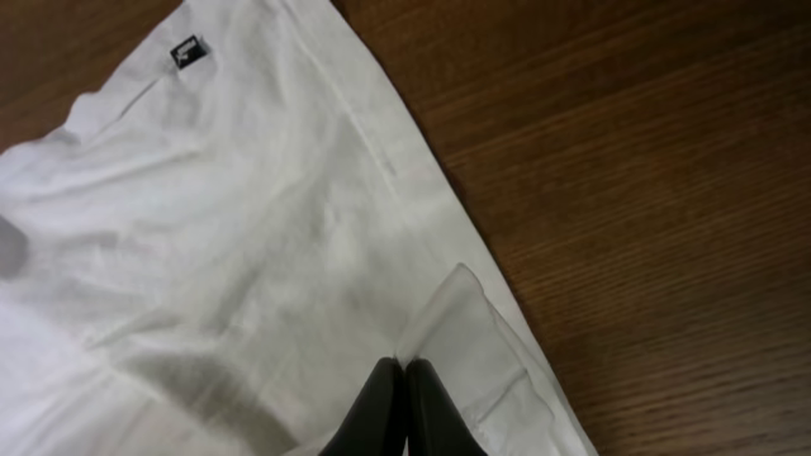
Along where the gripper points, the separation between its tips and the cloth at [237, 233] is 11.3 cm.
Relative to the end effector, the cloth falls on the left.
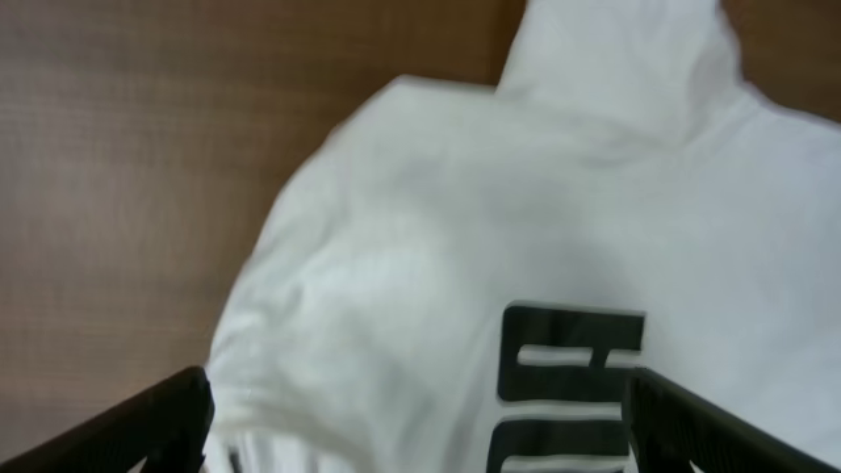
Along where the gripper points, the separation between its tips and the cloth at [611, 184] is 14.7 cm.
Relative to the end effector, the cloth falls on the right.
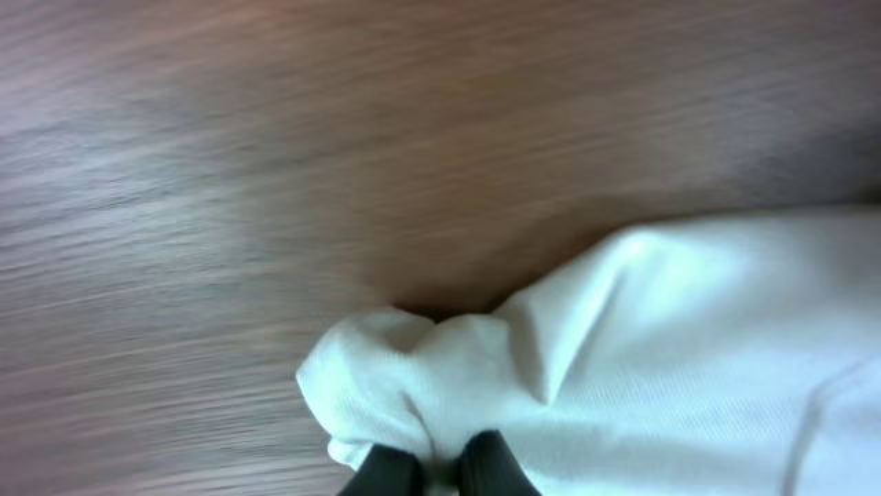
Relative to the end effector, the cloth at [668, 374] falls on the right.
